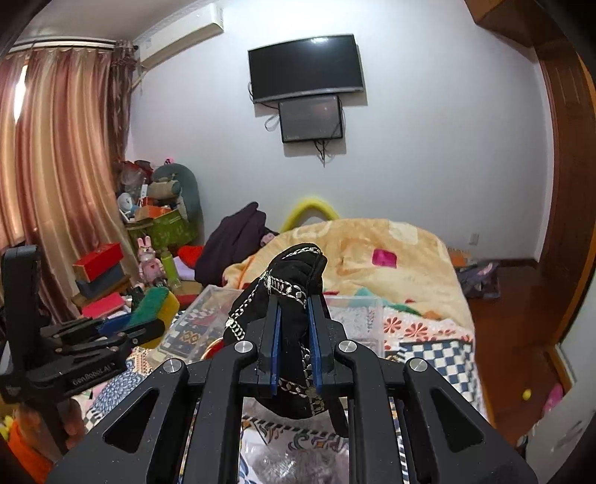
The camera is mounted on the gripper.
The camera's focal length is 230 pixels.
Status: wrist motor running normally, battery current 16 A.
Q1. I need the depth offset of the surface at 301,165 relative to the surface at 269,369, please. [metres]
A1. 1.426 m

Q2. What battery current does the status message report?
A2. 16 A

Q3. In this image, which is closer: the surface at 400,180 or the bin near 220,297?
A3. the bin near 220,297

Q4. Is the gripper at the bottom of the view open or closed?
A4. Partly closed, around a black cloth item

Q5. please estimate depth for the surface at 379,64
[metres]
A5. 1.063 m

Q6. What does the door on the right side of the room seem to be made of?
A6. Brown wood

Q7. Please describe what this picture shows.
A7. A gripper holds a black fabric item with a white chain-like pattern over a cluttered bed in a bedroom, with striped curtains on the left and a screen mounted on the wall.

Q8. Out of the surface at 457,381 and the surface at 414,71, which is closer in?
A8. the surface at 457,381

